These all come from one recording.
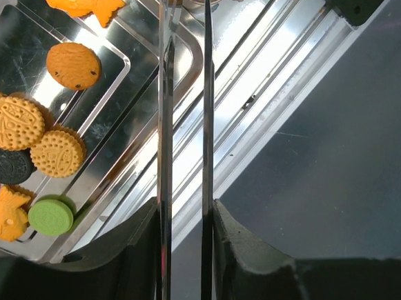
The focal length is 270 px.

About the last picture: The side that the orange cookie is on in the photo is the left.
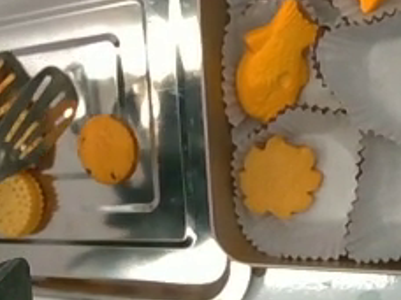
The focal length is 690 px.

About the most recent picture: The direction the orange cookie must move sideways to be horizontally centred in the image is left.
